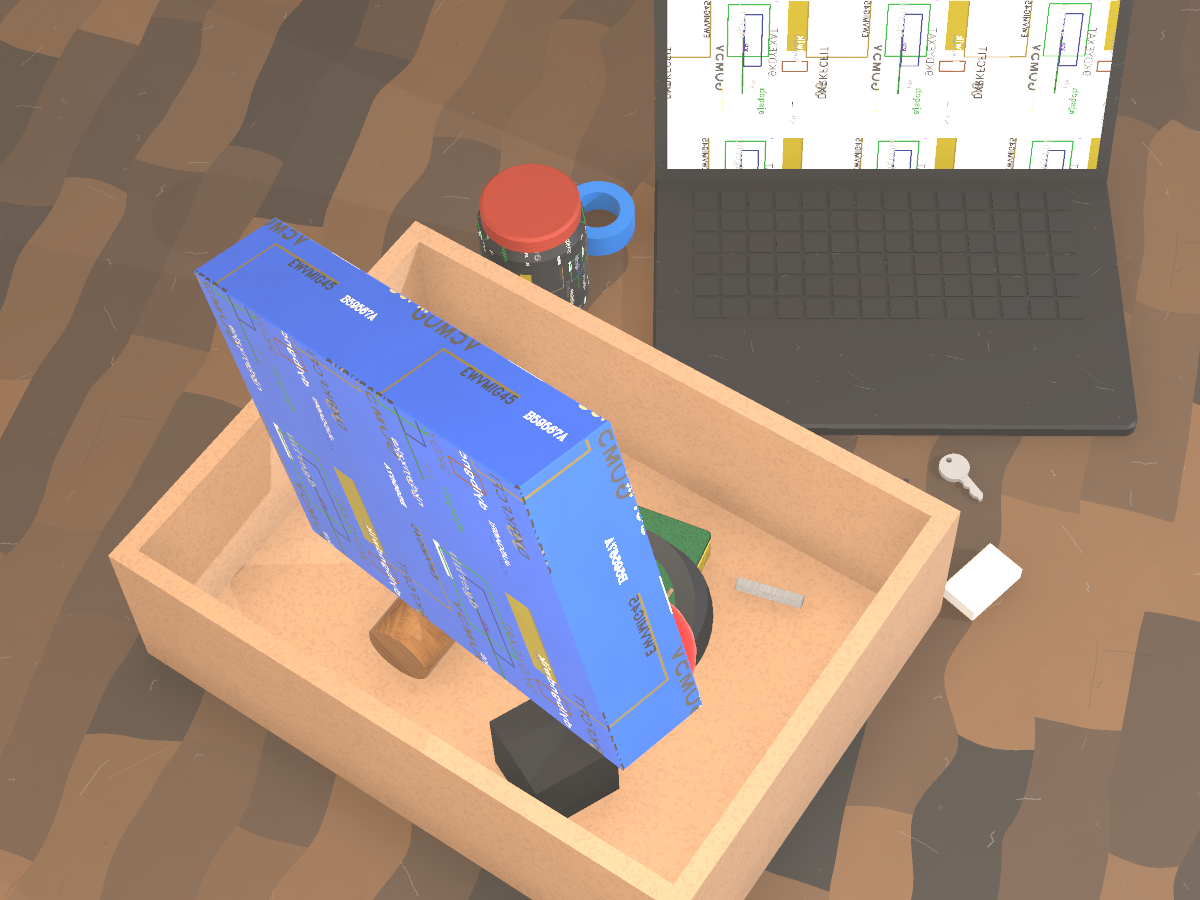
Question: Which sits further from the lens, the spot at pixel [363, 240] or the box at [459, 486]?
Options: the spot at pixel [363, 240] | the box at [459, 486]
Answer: the spot at pixel [363, 240]

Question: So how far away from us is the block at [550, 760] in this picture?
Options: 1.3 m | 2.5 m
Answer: 1.3 m

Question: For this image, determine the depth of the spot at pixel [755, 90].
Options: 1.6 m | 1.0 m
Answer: 1.6 m

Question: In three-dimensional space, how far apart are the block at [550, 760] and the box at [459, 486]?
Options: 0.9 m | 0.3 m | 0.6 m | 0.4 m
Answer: 0.3 m

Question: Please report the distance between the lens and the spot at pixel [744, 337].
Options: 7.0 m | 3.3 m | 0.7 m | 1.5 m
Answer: 1.5 m

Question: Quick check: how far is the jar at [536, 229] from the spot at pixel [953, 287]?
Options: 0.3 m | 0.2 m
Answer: 0.3 m

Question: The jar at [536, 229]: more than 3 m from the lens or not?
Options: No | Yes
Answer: No

